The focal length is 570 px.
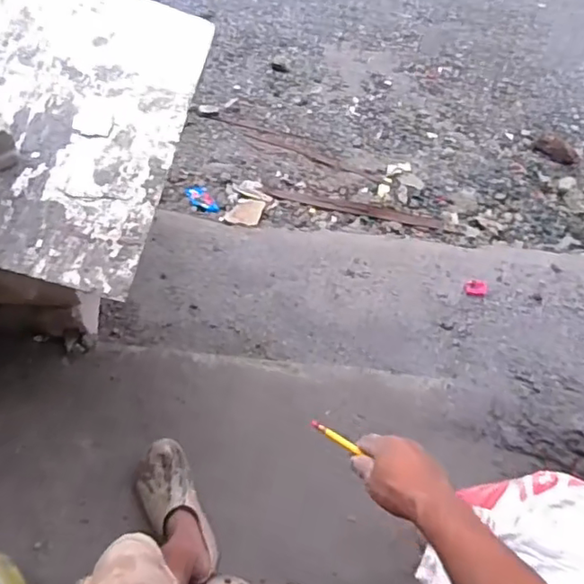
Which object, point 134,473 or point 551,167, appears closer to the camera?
point 134,473

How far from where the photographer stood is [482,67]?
250.4 cm

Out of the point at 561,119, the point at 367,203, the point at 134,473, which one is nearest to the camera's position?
the point at 134,473

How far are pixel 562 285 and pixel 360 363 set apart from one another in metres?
0.674

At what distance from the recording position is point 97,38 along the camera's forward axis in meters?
1.150

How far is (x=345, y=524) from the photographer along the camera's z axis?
54.53 inches

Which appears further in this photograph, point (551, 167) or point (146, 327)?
point (551, 167)

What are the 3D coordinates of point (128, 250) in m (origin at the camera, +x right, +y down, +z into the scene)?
(-0.294, -0.083, 0.986)

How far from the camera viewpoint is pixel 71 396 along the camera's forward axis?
4.645 feet

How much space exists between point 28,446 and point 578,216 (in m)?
1.873

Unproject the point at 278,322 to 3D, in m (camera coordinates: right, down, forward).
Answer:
(-0.051, 0.069, 1.640)

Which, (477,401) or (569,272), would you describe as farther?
(569,272)

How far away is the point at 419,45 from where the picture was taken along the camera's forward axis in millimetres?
2493

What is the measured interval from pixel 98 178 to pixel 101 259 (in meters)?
0.165

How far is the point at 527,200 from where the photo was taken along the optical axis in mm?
2073

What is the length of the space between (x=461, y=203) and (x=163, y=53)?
122.1 centimetres

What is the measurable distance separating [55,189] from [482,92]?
2.030 metres

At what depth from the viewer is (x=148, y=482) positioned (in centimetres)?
134.5

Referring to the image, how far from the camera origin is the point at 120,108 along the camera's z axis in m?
1.092

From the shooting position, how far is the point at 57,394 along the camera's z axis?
1.413 meters

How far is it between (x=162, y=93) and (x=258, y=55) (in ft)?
4.477

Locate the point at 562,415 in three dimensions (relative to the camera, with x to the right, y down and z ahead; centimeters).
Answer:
(64.8, 27.8, 151.2)

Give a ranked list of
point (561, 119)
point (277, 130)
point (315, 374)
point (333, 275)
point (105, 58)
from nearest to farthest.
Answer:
point (105, 58)
point (315, 374)
point (333, 275)
point (277, 130)
point (561, 119)
